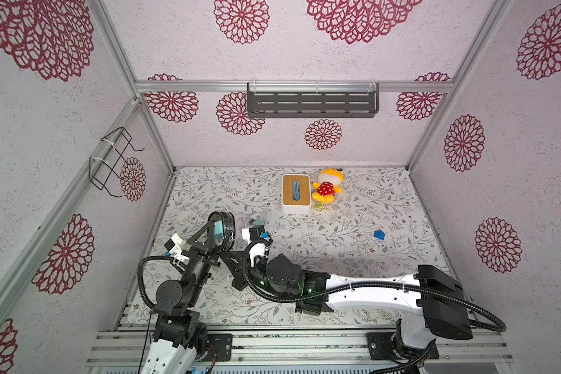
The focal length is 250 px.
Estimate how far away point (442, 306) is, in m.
0.416
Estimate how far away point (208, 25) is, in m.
0.806
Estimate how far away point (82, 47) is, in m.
0.717
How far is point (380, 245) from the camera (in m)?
0.977
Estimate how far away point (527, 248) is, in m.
0.705
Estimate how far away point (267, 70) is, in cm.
91.6
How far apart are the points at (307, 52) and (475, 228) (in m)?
0.835
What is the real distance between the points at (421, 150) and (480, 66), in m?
0.393
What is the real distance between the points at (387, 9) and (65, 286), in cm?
121.1
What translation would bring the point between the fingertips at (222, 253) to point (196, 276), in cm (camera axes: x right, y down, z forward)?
-5.6, 4.7, -3.5
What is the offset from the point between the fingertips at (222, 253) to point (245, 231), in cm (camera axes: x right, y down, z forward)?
6.8, -6.6, -6.1
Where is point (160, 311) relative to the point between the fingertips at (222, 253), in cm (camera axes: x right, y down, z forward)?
-9.8, 8.9, -13.0
